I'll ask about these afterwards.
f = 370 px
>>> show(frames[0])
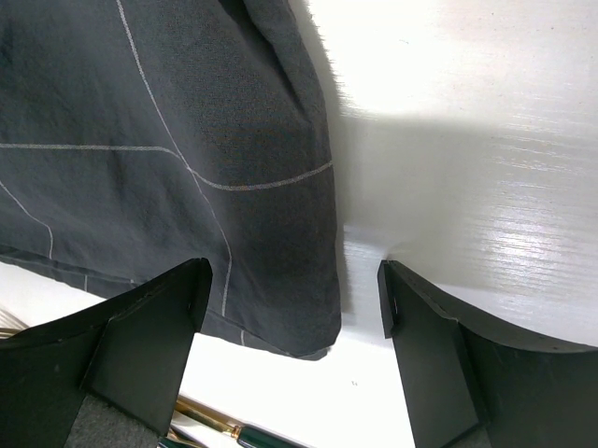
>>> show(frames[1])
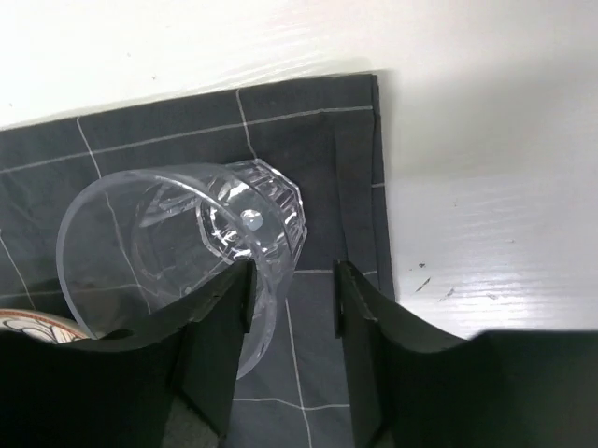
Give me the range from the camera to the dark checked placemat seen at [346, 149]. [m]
0.181 m
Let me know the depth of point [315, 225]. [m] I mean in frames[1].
0.198 m
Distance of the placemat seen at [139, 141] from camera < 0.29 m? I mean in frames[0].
Yep
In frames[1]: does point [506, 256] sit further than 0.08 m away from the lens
Yep
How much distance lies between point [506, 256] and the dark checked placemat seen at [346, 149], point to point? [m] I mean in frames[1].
0.097 m
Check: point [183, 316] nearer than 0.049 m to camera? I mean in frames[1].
Nope
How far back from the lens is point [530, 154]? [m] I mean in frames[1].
0.167 m
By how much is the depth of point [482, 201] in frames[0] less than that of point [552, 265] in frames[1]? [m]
0.057 m
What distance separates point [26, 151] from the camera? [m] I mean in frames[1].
0.223 m
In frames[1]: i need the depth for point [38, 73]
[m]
0.207 m
